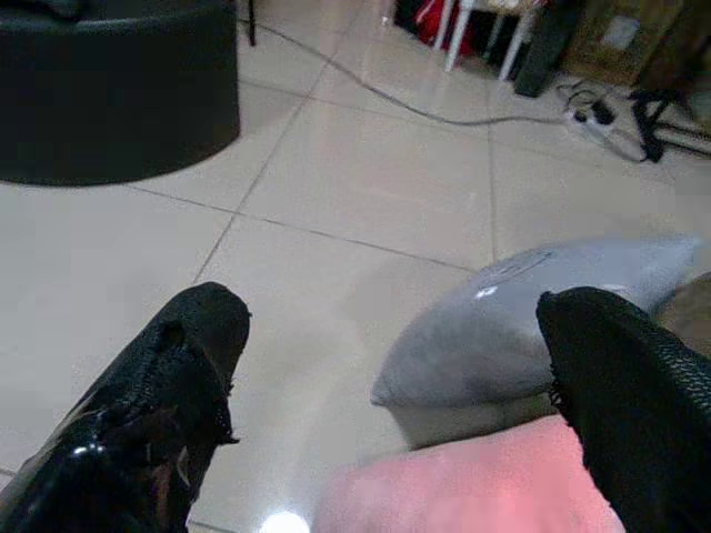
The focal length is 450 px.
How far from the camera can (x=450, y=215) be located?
3.461 feet

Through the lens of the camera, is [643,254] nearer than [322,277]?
Yes

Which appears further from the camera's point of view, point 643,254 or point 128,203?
point 128,203

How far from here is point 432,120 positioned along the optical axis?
4.414 feet

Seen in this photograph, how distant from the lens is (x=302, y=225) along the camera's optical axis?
0.97 metres

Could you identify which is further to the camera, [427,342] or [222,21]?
[222,21]

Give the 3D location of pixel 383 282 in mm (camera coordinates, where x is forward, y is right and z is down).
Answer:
(894, 53, 40)

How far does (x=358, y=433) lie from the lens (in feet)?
2.26

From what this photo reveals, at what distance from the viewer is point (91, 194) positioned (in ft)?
3.12

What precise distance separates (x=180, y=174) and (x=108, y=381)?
3.449ft

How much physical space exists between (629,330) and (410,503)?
39.5 cm

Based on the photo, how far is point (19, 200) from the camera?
91.5 cm

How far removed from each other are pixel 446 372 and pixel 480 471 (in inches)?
6.97

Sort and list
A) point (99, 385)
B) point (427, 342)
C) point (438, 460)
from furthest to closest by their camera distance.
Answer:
point (427, 342) → point (438, 460) → point (99, 385)

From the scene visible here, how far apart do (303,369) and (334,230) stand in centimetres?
33.5

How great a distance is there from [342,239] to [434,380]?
0.45m

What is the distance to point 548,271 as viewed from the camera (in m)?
0.45

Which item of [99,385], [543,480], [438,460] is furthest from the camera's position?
[438,460]

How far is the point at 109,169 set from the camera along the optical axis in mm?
951

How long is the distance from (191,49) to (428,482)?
2.892ft

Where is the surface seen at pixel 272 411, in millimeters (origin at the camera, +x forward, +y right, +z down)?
(692, -129, 228)

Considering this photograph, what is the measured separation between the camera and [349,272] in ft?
2.95

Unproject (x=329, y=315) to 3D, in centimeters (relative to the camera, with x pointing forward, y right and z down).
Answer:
(82.6, -5.0, 9.7)
